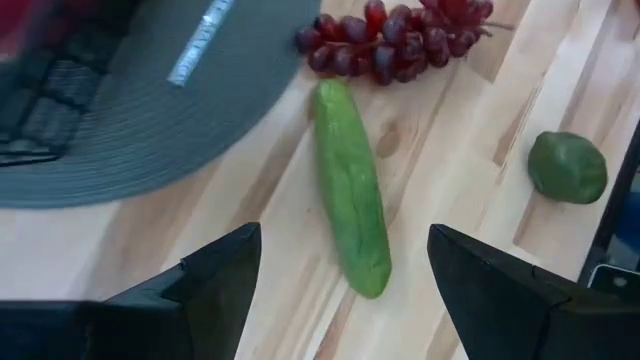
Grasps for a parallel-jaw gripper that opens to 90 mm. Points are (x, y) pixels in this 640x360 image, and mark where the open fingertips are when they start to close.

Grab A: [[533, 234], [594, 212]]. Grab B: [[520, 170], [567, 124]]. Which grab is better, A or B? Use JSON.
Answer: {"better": "B", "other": "misses"}

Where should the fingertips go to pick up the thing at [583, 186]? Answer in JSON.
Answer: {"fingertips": [[545, 120], [567, 212]]}

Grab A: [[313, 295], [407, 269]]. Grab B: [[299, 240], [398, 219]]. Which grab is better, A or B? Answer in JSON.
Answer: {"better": "B", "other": "off_balance"}

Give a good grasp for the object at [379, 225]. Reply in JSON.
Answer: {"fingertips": [[298, 200], [386, 182]]}

